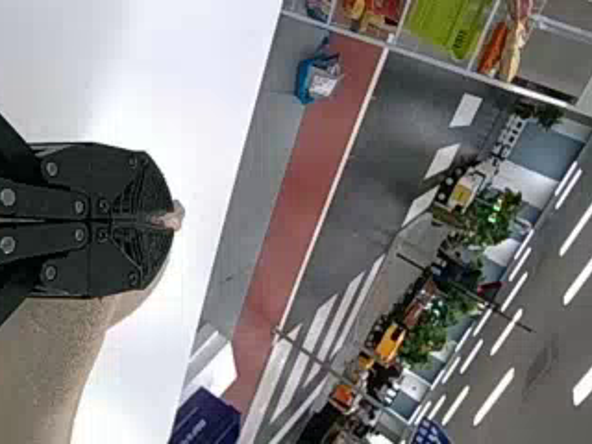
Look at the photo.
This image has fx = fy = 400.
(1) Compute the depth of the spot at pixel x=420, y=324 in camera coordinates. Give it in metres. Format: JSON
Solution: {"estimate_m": 10.71}
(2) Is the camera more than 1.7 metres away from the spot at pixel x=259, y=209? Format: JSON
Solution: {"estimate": true}
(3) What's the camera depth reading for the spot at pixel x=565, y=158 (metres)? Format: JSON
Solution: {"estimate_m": 11.56}
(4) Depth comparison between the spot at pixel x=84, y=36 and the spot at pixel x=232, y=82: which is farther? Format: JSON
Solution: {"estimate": "spot at pixel x=232, y=82"}
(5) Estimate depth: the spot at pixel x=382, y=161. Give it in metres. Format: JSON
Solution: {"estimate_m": 4.21}
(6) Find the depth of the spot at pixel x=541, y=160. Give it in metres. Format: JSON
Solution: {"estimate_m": 11.78}
